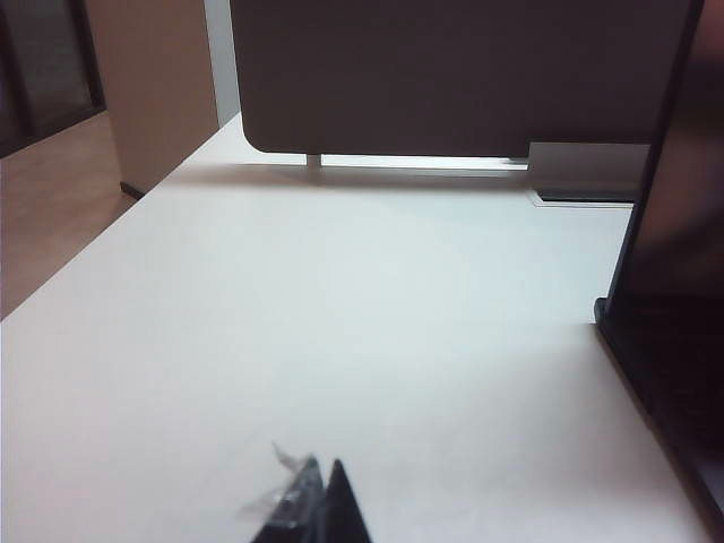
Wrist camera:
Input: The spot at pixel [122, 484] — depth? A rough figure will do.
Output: 281 millimeters
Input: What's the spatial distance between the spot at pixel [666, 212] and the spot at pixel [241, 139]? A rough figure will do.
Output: 771 millimeters
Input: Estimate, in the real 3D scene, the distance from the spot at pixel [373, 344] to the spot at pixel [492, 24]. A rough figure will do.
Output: 486 millimeters
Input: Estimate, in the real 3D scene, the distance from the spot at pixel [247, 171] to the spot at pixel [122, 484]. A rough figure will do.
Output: 571 millimeters
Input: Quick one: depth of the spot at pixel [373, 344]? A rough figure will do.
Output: 397 millimeters
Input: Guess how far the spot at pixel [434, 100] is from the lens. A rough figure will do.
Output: 721 millimeters
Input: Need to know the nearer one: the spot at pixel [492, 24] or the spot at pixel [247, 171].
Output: the spot at pixel [492, 24]
